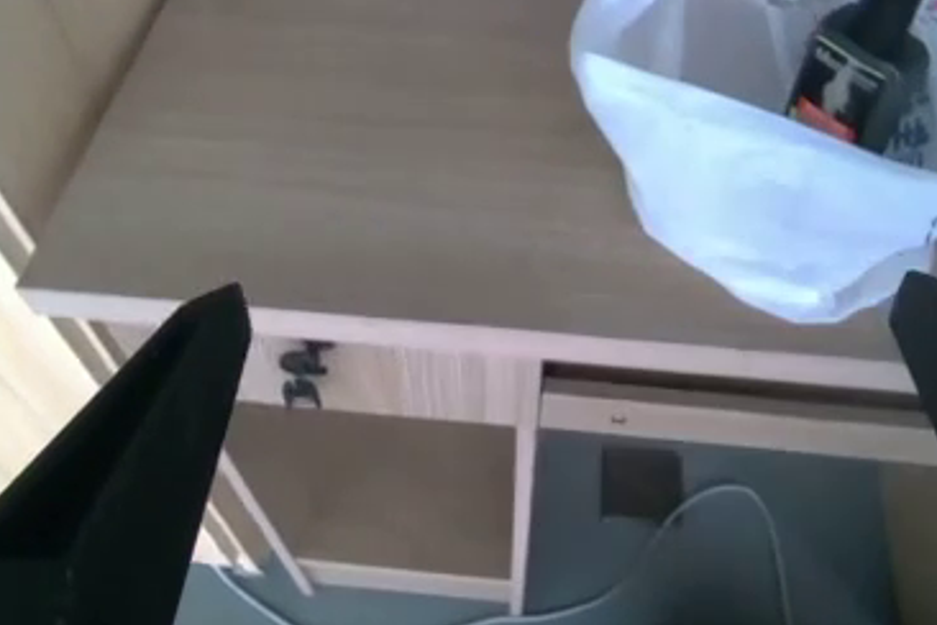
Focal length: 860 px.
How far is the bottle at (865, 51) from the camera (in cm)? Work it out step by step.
True span ≈ 6.7 cm
Edges: (814, 31), (926, 75)
Span in the image = √((926 − 814)² + (75 − 31)²) = 120 px
Distance = focal length × true span ÷ span in the image = 860 × 6.7 ÷ 120 = 48.0 cm
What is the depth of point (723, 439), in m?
0.609
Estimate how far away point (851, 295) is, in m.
0.475
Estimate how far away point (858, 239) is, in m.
0.459
